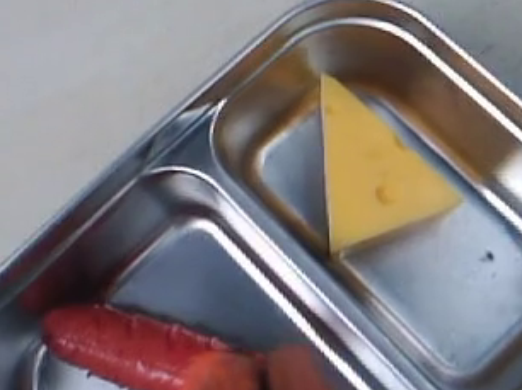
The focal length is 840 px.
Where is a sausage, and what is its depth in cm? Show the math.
Position in the image: (144, 355)
Opposite edges: (43, 320), (186, 367)
Size in pixels = sqrt((186 - 43)**2 + (367 - 320)**2) = 151 px
Real size ~ 5.7 cm
Distance = focal length * real size / size in pixels = 840 * 5.7 / 151 = 31.7 cm
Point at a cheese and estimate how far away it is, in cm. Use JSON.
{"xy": [382, 186], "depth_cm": 29.7}
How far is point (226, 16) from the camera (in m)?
0.35
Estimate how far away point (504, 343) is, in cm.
31.1
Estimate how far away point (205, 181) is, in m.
0.29
